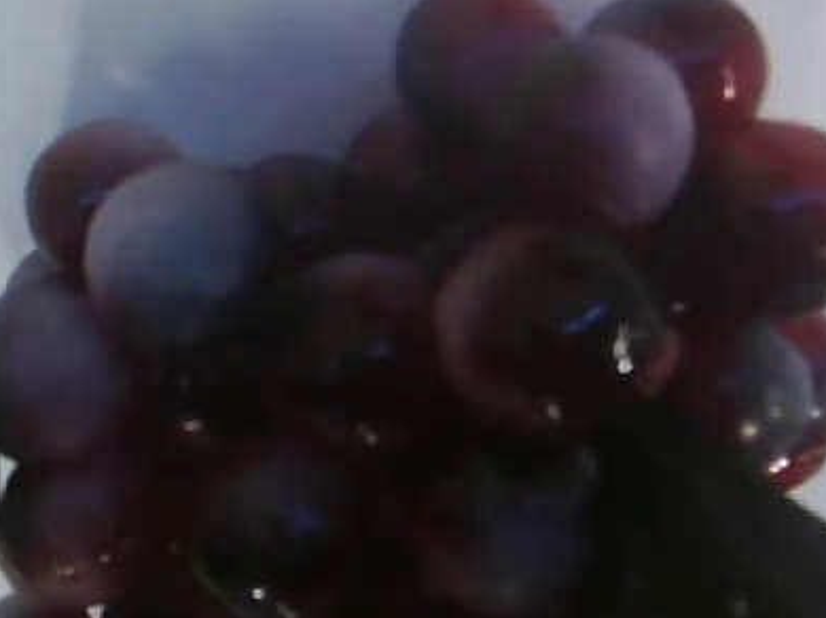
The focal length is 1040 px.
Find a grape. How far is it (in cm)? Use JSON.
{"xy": [98, 155], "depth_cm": 11.5}
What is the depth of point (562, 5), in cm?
13.5
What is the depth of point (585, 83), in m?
0.10
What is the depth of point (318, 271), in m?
0.10
